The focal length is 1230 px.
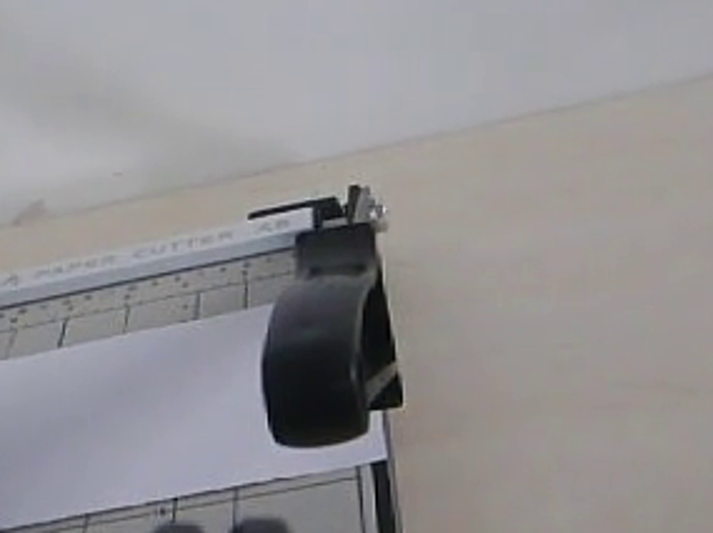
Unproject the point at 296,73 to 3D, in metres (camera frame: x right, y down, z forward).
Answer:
(-0.031, -0.099, 0.636)

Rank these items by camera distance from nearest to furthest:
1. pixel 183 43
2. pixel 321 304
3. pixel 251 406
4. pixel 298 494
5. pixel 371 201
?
pixel 321 304
pixel 298 494
pixel 251 406
pixel 371 201
pixel 183 43

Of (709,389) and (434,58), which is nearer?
(709,389)

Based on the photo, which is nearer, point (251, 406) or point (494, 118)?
point (251, 406)

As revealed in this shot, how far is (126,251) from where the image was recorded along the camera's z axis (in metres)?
0.53

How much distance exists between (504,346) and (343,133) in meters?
0.20

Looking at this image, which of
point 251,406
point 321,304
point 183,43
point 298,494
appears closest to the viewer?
point 321,304

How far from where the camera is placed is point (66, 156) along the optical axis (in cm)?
65.4

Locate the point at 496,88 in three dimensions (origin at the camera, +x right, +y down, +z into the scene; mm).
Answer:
(71, -91, 646)

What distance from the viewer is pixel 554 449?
17.10 inches

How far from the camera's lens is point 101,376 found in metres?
0.46

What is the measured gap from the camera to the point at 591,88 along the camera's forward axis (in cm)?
64.9

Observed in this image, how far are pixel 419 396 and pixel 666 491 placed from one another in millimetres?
102

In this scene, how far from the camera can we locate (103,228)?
0.64 m

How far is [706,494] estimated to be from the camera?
403mm

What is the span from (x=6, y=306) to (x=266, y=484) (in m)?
0.19

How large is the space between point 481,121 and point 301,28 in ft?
0.35

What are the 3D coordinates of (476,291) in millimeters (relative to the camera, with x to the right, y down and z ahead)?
(50, 11, 526)

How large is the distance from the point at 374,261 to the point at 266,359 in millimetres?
83

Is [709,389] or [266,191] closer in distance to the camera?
[709,389]

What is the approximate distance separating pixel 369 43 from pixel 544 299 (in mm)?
185

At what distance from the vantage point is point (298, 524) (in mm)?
369

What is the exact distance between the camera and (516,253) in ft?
1.79
